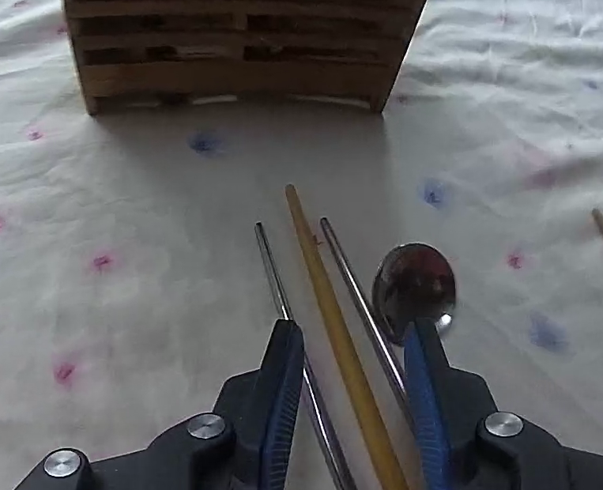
What is the distance between the camera and the wooden chopstick at (346,365)? Give it in centimeters. Format: JSON
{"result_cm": 16.9}
Depth of point (379,127) from the viewer? Give it in centimeters. Format: JSON
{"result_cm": 23.4}
Point (13,409) or point (243,46): which one is nearer the camera? Format: JSON
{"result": "point (13,409)"}
How distant is point (266,116) from the wooden chopstick at (346,365)? Give it in centimeters. Format: JSON
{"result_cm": 12.1}
Tell which is farther away: point (266,116) or point (376,420). Format: JSON
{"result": "point (266,116)"}
Camera-to-point (20,241) range? Give it in centimeters. Format: JSON
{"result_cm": 17.5}
Estimate the camera's range to point (197,352). Give it in centimeters. Format: JSON
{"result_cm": 16.6}
